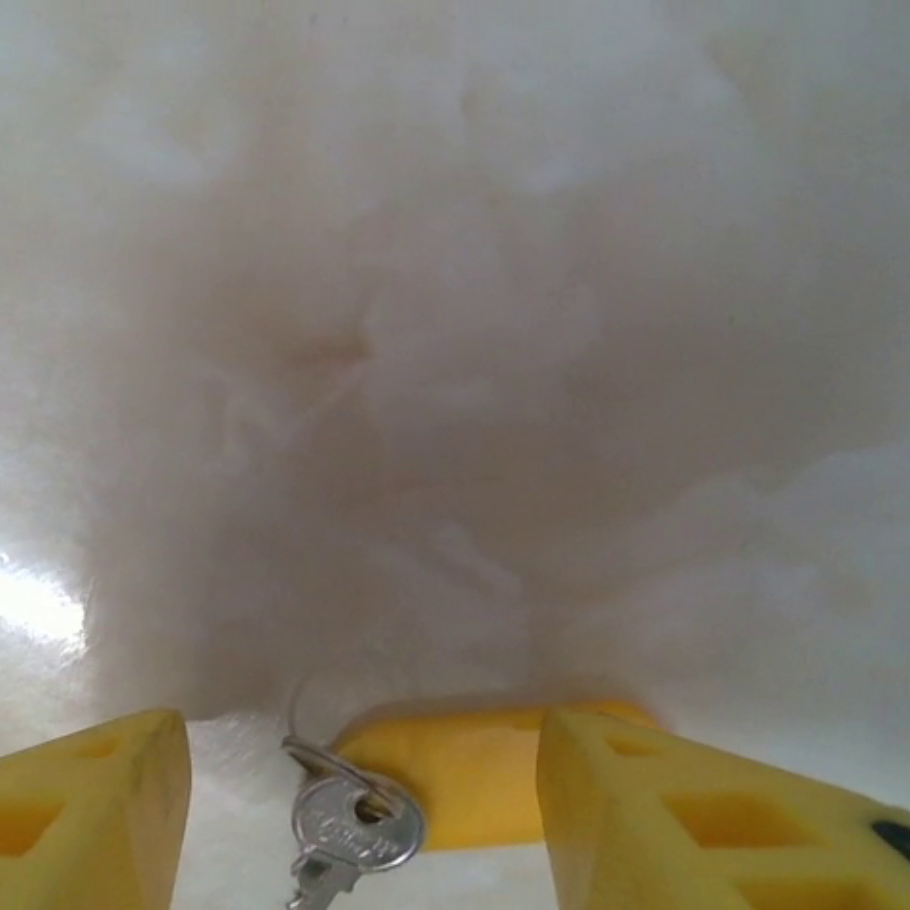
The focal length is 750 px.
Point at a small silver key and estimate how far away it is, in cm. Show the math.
Position in the image: (361, 835)
Edges: (300, 842), (421, 842)
Size in pixels = 421 - 300 = 121 px
True size ≈ 1.7 cm
Distance = focal length × true size / size in pixels = 750 × 1.7 / 121 = 10.5 cm
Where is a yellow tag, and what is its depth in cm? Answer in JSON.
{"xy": [465, 774], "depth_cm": 10.0}
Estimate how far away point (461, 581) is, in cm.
9.5
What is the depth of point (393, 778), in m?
0.100
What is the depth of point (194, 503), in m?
0.091
